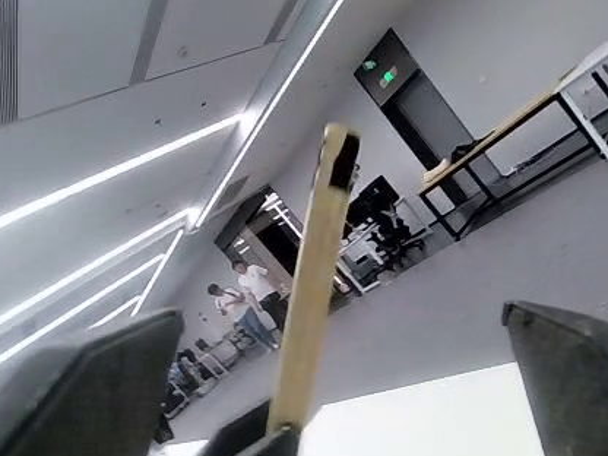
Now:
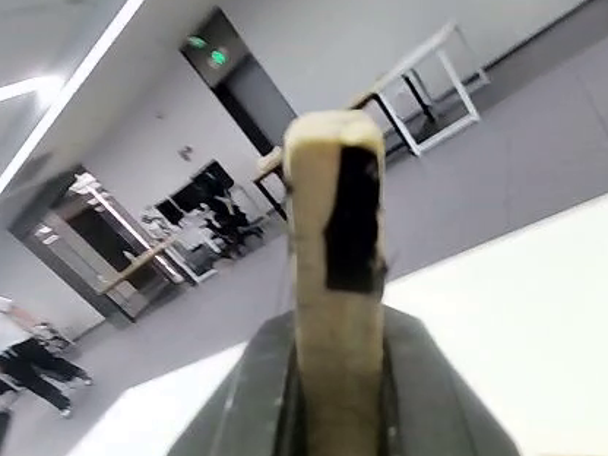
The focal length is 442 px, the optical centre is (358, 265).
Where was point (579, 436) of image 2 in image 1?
out of view
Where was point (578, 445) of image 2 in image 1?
out of view
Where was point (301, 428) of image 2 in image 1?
on the gripper
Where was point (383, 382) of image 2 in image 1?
on the gripper
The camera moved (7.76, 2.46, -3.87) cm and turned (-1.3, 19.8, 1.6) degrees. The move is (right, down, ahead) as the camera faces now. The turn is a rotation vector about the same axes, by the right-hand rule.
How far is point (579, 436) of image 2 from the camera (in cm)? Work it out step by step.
Same point in image 1: out of view, so can't triangulate
Depth ≈ 23.3 cm
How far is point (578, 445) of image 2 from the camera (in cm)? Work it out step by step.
Same point in image 1: out of view, so can't triangulate
Depth ≈ 22.9 cm
